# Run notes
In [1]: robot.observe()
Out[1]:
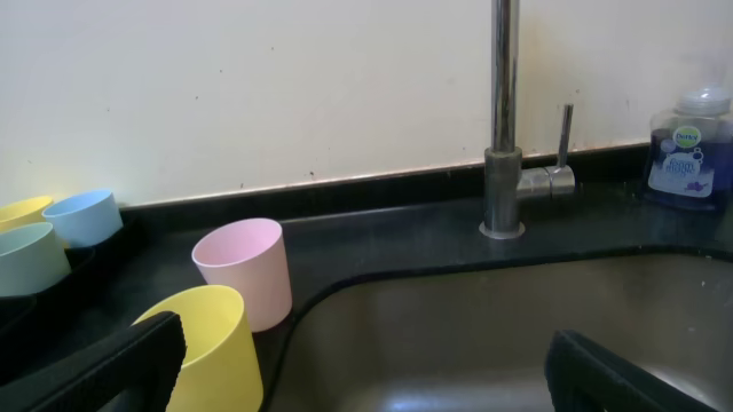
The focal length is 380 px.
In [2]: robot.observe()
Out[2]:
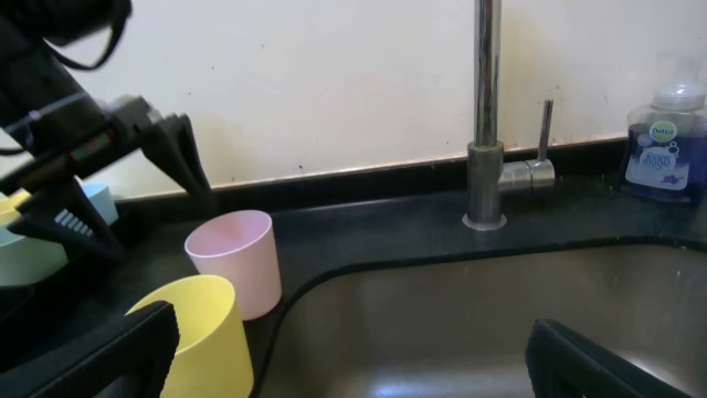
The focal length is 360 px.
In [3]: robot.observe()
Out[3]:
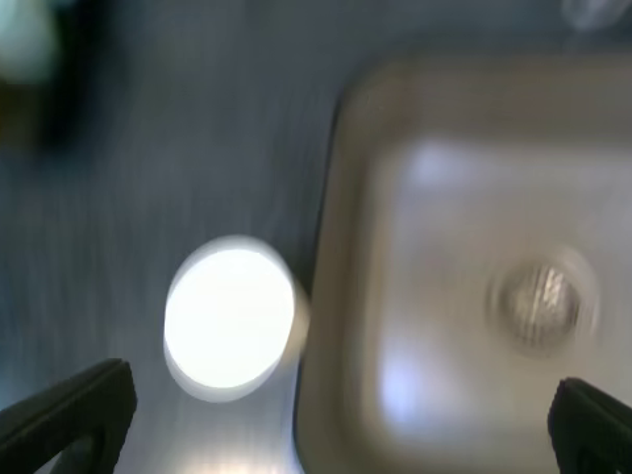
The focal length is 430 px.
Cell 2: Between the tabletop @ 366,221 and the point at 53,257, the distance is 14.3 inches.
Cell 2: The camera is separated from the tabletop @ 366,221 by 18.2 inches.
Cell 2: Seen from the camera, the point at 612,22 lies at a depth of 16.3 inches.
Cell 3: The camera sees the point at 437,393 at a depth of 12.7 inches.
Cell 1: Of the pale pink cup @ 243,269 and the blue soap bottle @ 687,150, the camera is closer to the pale pink cup.
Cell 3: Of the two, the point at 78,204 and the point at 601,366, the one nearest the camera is the point at 601,366.
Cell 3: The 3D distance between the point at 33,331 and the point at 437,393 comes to 13.3 inches.
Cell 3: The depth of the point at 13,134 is 17.9 inches.
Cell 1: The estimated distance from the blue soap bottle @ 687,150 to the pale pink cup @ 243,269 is 17.9 inches.
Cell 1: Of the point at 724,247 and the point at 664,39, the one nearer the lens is the point at 724,247.
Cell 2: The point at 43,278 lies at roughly 15.7 inches from the camera.
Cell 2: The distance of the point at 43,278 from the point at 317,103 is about 14.6 inches.
